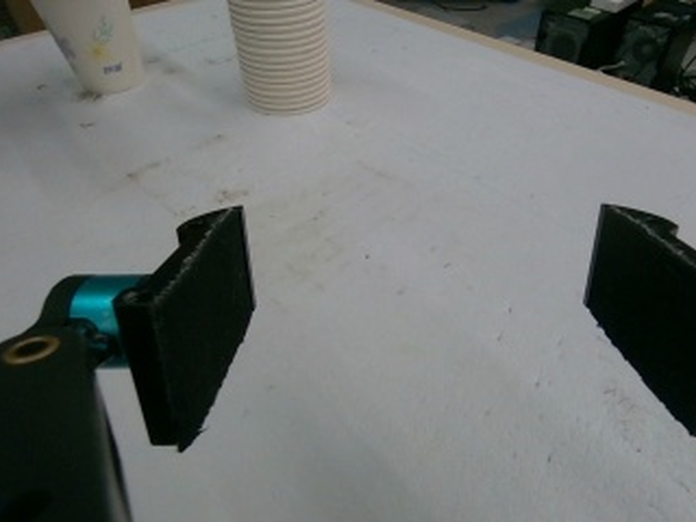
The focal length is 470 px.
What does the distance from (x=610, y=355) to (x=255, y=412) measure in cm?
16.2

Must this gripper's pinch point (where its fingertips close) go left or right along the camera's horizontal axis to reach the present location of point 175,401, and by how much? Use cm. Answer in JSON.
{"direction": "left", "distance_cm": 4.5}

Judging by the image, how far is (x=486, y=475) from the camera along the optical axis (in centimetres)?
17.7

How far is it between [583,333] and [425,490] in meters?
0.109

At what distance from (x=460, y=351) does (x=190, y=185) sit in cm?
20.8

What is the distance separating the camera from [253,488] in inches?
7.07

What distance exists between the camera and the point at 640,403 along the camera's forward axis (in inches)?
7.61

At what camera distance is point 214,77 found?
0.441 metres

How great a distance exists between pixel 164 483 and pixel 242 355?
6.0 cm

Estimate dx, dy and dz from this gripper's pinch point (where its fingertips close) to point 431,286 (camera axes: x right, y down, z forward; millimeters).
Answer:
(27, 7, 135)

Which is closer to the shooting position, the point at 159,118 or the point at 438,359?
the point at 438,359

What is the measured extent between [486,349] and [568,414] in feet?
0.146

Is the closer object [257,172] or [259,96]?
[257,172]

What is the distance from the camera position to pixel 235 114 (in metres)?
0.388

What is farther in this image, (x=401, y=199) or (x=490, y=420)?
(x=401, y=199)

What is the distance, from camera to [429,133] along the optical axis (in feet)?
1.169

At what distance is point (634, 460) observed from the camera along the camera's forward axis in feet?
0.581

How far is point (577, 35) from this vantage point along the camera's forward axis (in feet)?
4.565

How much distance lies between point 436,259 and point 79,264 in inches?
7.75

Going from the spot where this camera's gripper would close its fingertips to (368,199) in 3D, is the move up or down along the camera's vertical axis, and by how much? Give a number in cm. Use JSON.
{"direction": "up", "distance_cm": 4.6}

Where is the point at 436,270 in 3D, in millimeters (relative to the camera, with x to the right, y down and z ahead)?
(48, 5, 254)

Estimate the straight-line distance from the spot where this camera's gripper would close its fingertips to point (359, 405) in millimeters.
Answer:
106

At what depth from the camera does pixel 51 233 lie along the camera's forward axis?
0.955ft

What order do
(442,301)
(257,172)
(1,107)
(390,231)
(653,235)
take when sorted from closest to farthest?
(653,235), (442,301), (390,231), (257,172), (1,107)

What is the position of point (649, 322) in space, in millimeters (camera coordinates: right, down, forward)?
(57, 12, 85)

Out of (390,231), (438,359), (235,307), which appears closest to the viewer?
(235,307)

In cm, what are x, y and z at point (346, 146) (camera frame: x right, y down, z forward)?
(0.0, -8.4, 34.7)
